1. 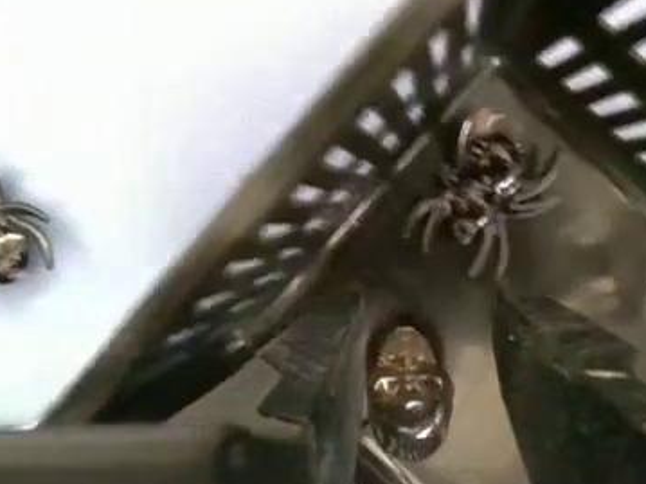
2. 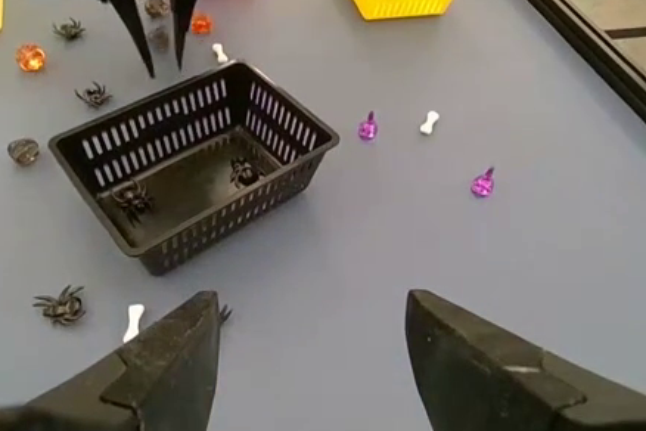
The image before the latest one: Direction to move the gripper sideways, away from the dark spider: left.
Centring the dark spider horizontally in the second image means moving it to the right.
